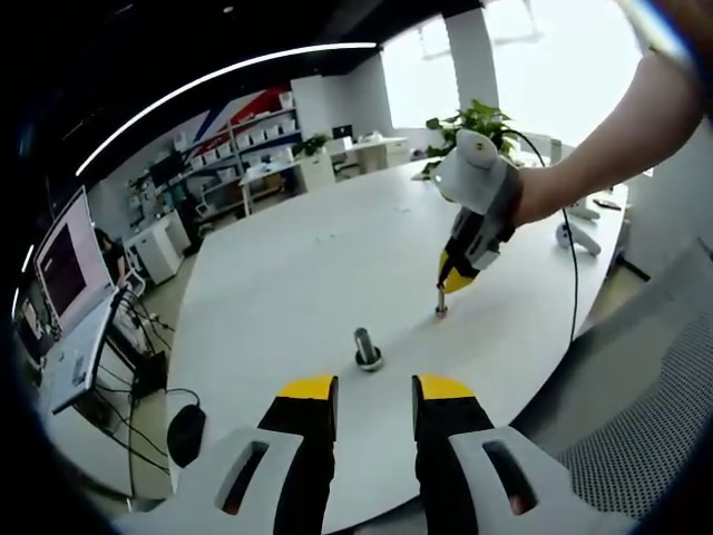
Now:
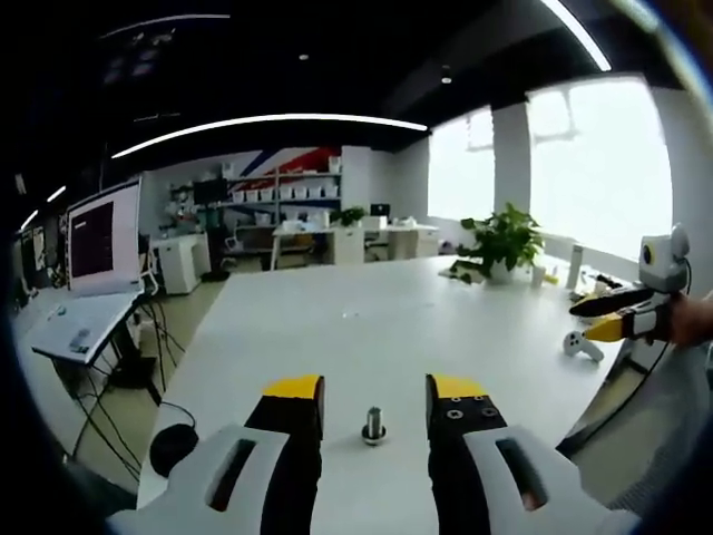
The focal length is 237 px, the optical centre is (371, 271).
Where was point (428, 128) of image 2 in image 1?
[377, 44]
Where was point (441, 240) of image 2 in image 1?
[412, 149]
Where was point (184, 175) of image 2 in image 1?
[139, 165]
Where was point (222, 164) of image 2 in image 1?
[173, 138]
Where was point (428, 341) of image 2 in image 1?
[410, 247]
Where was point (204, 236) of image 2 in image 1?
[174, 214]
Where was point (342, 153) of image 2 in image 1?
[292, 87]
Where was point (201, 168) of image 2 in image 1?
[153, 152]
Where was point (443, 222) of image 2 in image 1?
[411, 131]
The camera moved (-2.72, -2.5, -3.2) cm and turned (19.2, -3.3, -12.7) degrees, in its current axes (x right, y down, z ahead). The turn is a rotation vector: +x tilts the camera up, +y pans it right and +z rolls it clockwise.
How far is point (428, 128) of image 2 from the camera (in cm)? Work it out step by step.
Match in image 1: (377, 44)
Lens distortion: too large to triangulate
Depth ≈ 424.0 cm
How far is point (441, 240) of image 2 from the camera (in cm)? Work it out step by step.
Match in image 1: (412, 149)
Lens distortion: too large to triangulate
Depth ≈ 433.4 cm
